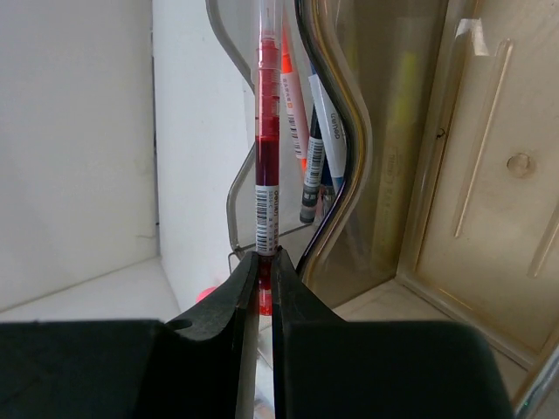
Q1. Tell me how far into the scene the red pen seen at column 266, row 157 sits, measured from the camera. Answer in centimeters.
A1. 13.5

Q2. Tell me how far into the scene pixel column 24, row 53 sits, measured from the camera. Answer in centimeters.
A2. 40.5

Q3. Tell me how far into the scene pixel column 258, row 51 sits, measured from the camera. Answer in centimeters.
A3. 12.9

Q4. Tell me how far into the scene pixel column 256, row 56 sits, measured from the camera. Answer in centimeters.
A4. 13.0

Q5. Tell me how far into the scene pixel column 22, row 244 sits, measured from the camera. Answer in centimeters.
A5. 65.3

